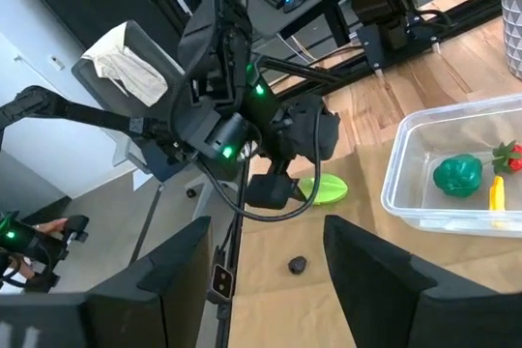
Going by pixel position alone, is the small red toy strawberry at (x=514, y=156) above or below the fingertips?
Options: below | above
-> above
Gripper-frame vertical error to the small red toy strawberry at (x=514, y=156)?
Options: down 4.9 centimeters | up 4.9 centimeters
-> down 4.9 centimeters
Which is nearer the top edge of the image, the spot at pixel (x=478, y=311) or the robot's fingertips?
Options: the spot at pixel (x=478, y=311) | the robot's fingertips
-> the robot's fingertips
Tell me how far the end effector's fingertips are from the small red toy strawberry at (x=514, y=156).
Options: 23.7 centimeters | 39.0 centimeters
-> 39.0 centimeters
